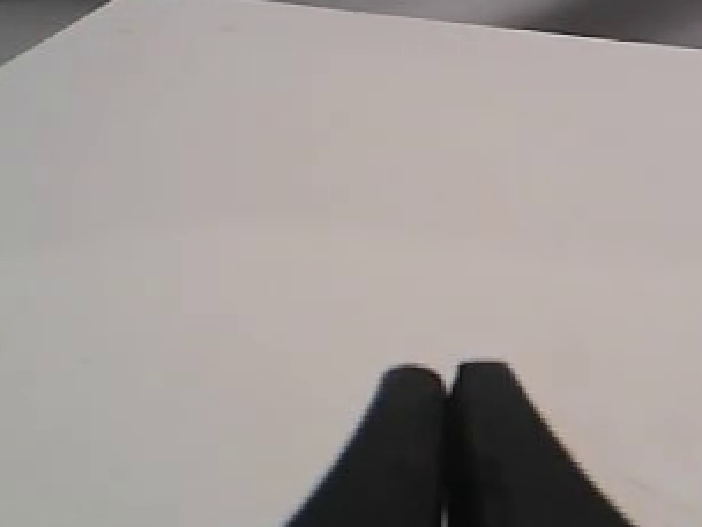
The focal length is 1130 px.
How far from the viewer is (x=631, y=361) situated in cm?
43.4

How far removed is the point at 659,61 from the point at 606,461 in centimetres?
35.8

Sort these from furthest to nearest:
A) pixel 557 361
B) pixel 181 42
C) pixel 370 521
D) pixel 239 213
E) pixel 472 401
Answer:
pixel 181 42 > pixel 239 213 > pixel 557 361 > pixel 472 401 > pixel 370 521

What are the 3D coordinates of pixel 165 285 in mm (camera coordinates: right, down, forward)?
(-78, 9, 489)

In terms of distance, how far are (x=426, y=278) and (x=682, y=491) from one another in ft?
0.50

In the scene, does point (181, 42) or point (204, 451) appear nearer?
point (204, 451)

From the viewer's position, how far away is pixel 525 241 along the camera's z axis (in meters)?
0.51

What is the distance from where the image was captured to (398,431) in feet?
0.33

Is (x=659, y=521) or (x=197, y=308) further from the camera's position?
(x=197, y=308)

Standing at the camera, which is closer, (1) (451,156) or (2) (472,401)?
(2) (472,401)

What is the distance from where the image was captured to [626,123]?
1.984 feet

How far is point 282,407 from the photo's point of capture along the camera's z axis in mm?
421

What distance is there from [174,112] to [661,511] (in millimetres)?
365

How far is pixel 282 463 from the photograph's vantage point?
0.40 m

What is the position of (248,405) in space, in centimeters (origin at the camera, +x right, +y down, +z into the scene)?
(-3.7, 5.1, 42.3)

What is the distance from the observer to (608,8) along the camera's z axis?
925 mm

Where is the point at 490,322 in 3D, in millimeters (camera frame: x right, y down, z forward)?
(57, 24, 459)

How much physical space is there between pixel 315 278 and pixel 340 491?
400 millimetres

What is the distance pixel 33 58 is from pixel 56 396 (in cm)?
32.9

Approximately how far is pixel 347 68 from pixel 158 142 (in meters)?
0.14

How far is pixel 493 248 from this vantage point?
0.50 meters

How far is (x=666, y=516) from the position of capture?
36.8cm

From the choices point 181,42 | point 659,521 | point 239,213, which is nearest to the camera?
point 659,521
